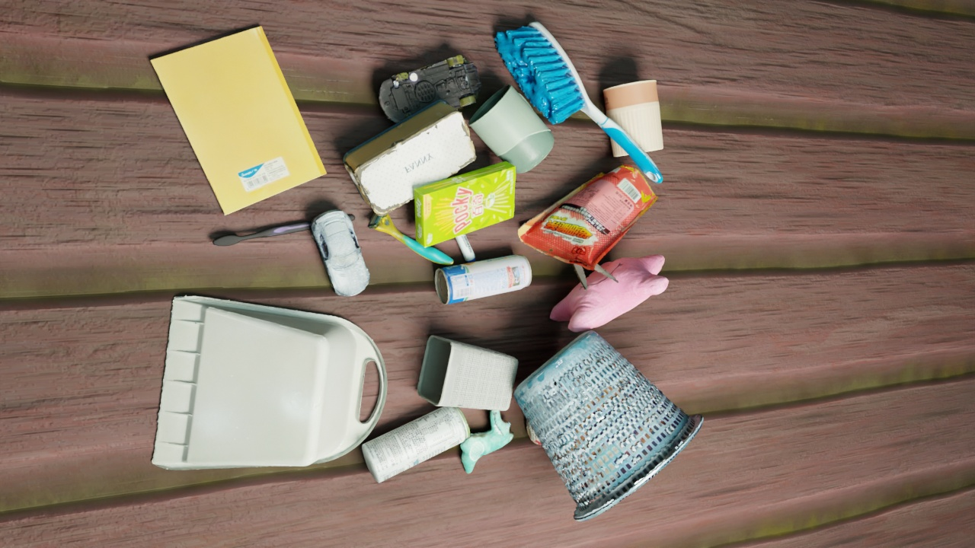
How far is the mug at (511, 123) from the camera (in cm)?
102.1
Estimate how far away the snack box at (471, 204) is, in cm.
98.0
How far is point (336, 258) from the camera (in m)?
0.925
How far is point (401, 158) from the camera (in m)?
0.918
